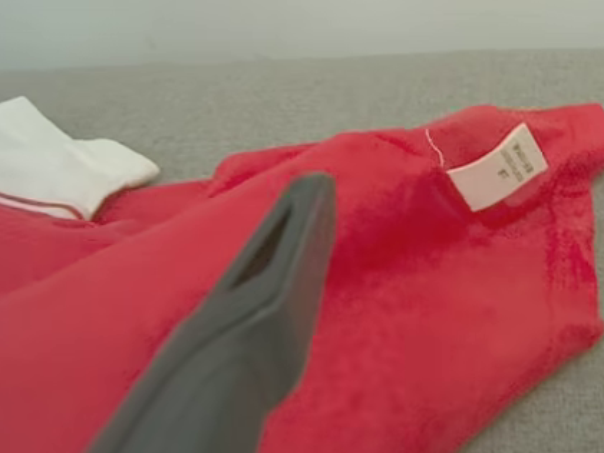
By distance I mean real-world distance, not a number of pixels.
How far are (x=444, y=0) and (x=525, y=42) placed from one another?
7.6 centimetres

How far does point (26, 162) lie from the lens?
353mm

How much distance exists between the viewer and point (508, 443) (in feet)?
0.678

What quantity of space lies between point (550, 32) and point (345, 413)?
0.432 metres

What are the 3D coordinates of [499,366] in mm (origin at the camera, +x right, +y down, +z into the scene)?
(61, 44, 216)

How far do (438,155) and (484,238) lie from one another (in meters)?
0.039

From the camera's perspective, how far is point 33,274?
0.273 metres

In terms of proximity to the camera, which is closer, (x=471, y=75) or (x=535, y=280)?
(x=535, y=280)

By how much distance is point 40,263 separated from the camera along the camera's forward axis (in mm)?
275

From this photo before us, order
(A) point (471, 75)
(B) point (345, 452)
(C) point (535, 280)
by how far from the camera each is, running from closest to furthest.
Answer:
(B) point (345, 452) → (C) point (535, 280) → (A) point (471, 75)

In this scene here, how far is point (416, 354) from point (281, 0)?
1.381 feet

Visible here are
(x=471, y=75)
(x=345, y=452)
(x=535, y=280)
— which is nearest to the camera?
(x=345, y=452)

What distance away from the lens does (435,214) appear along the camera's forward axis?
0.239 m

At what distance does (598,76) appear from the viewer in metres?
0.343

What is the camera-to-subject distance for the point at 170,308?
0.214 m

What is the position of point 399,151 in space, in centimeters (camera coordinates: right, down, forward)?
(3.2, -2.5, 23.2)

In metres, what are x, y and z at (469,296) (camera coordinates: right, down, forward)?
(0.056, 0.024, 0.234)

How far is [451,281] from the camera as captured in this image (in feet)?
0.782

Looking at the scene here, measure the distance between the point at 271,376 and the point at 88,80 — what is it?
0.385m

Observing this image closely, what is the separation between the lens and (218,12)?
0.594 meters

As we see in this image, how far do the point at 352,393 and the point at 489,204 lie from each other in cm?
8.4
